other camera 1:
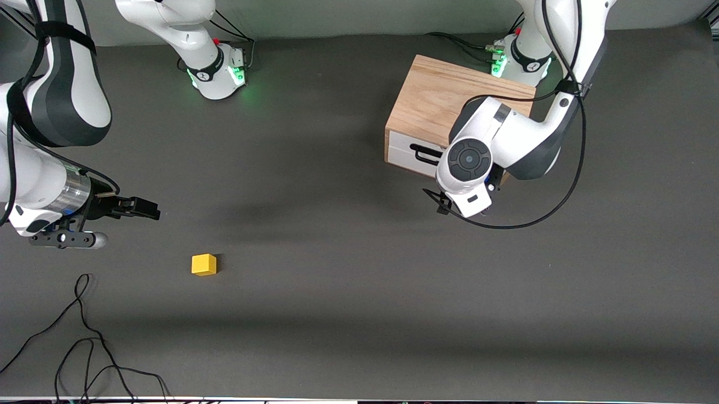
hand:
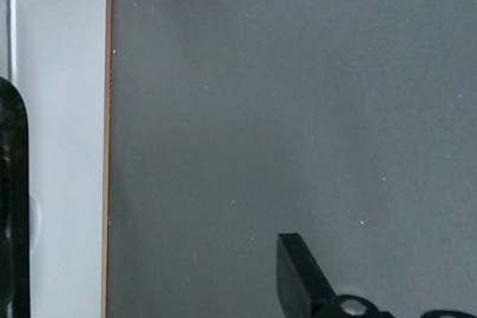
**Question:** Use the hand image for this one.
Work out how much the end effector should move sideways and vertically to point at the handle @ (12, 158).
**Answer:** Pointing the fingers straight at the handle @ (12, 158) calls for a shift of 0.048 meters to the left and 0.038 meters up.

